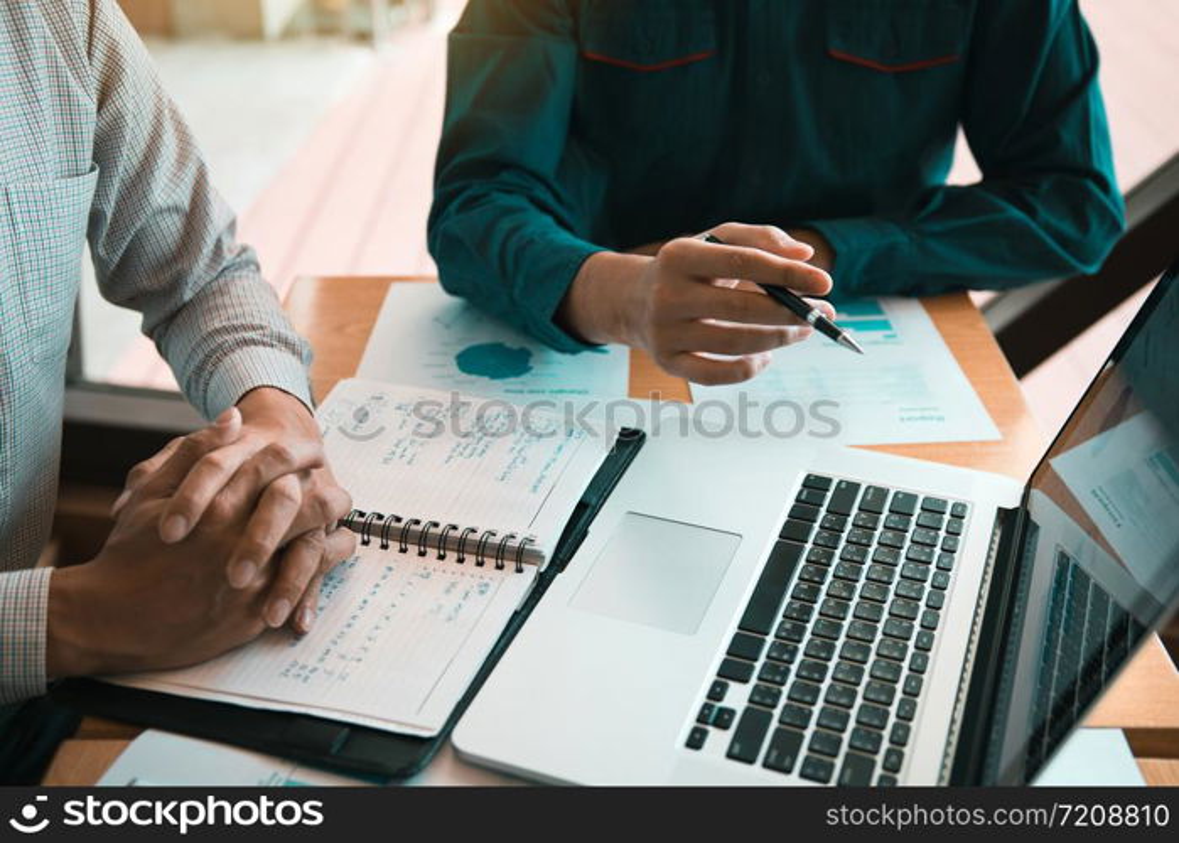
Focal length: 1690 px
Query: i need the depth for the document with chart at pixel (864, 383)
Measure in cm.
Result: 124.5 cm.
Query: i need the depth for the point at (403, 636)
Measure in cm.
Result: 95.1 cm.
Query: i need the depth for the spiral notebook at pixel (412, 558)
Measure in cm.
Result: 101.2 cm.
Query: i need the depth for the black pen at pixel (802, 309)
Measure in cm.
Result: 107.4 cm.
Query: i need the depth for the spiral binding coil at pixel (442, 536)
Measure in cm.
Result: 101.3 cm.
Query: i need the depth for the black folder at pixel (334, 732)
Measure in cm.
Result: 89.4 cm.
